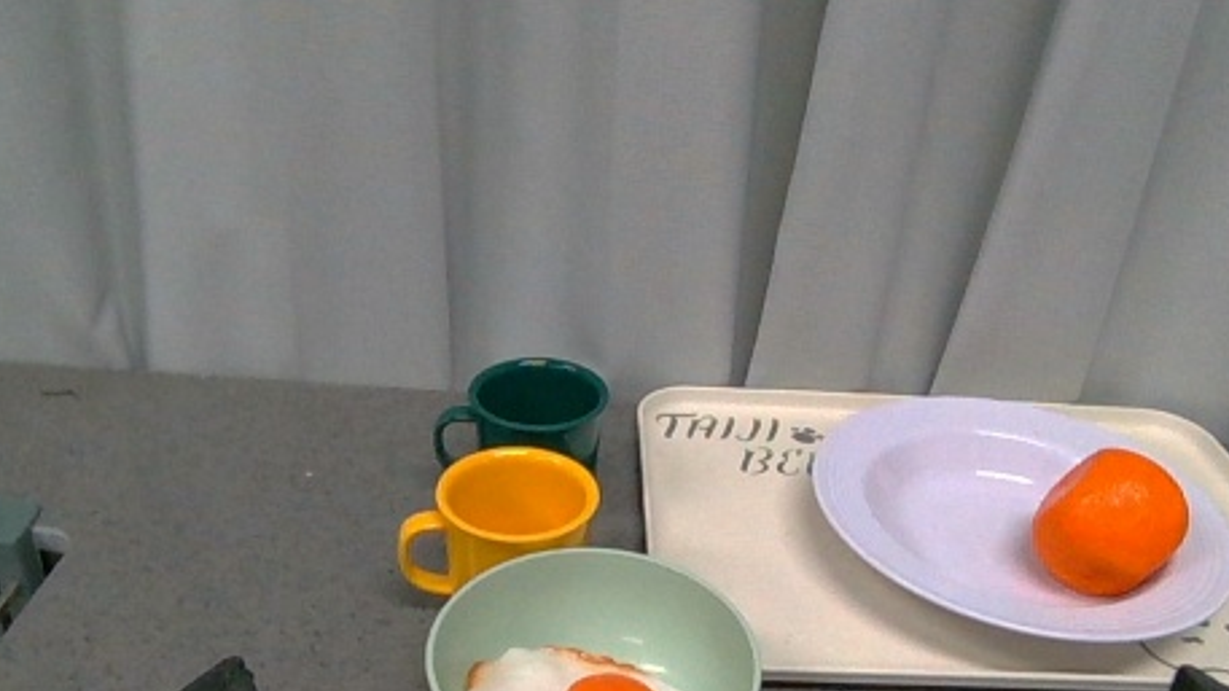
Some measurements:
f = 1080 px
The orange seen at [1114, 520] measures 3 inches across.
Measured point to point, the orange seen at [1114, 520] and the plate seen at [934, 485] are 5 inches apart.
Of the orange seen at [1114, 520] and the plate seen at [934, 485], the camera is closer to the orange.
